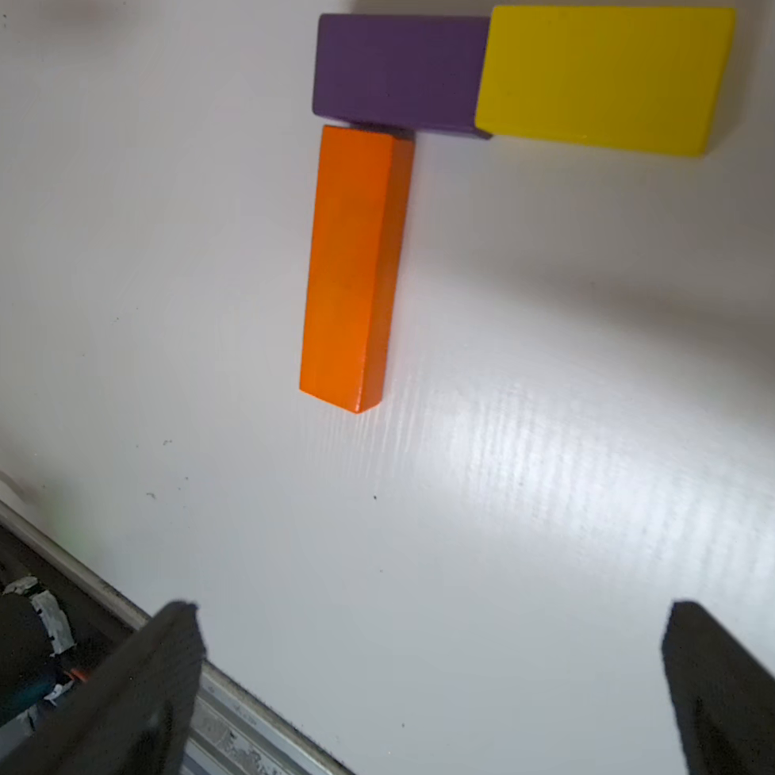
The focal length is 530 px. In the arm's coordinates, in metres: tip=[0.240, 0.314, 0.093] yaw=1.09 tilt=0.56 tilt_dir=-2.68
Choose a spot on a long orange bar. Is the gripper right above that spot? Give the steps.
Long orange bar: at (367, 160)
Where the gripper would land: (548, 473)
Gap right in the image ~ -0.059 m
Gap up in the image ~ 0.092 m
Image right, in the arm's axes = (cos(yaw), sin(yaw)) = (cos(1.09), sin(1.09)) = (0.462, 0.887)
Image up, in the arm's axes = (-sin(yaw), cos(yaw)) = (-0.887, 0.462)
Move = gap right * image right + gap up * image up = -0.059 * (0.462, 0.887) + 0.092 * (-0.887, 0.462) = (-0.109, -0.010) m
Target = tip + move = (0.240, 0.314) + (-0.109, -0.010) = (0.131, 0.304) m
Distance to move = sqrt((-0.109)**2 + (-0.010)**2) = 0.109 m
Lined up (within 0.02 m)? 0.109 >= 0.02, so no
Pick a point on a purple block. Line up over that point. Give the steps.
Purple block: at (399, 68)
Where the gripper would land: (548, 473)
Gap right in the image ~ -0.047 m
Gap up in the image ~ 0.116 m
Image right, in the arm's axes = (cos(yaw), sin(yaw)) = (cos(1.09), sin(1.09)) = (0.462, 0.887)
Image up, in the arm's axes = (-sin(yaw), cos(yaw)) = (-0.887, 0.462)
Move = gap right * image right + gap up * image up = -0.047 * (0.462, 0.887) + 0.116 * (-0.887, 0.462) = (-0.125, 0.012) m
Target = tip + move = (0.240, 0.314) + (-0.125, 0.012) = (0.115, 0.326) m
Distance to move = sqrt((-0.125)**2 + 0.012**2) = 0.126 m
Lined up before the move (within 0.02 m)? 0.126 >= 0.02, so no
